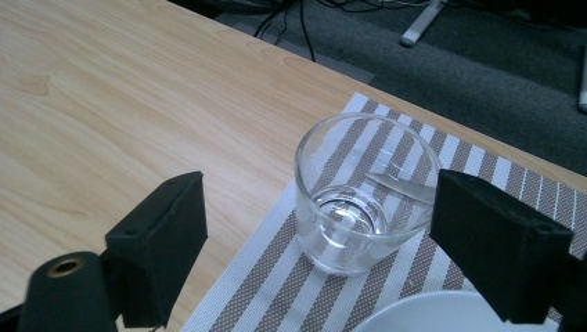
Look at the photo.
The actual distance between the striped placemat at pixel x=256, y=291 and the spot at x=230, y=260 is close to 2.7 cm.
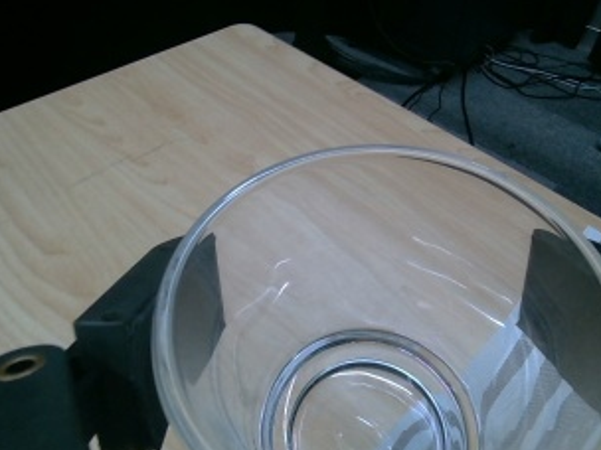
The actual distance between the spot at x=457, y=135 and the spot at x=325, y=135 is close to 117.9 cm.
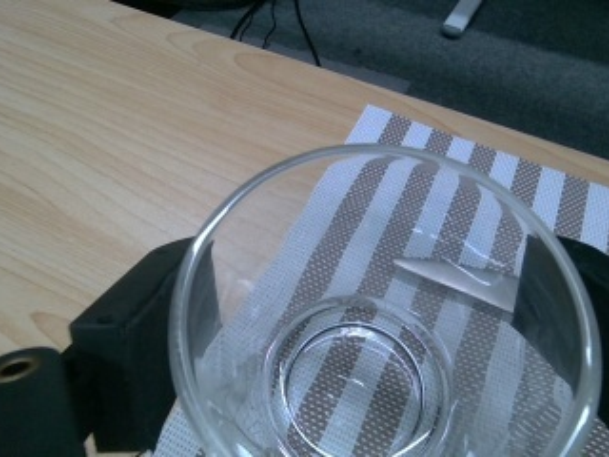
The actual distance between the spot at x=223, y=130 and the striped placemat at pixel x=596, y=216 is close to 18.3 cm.
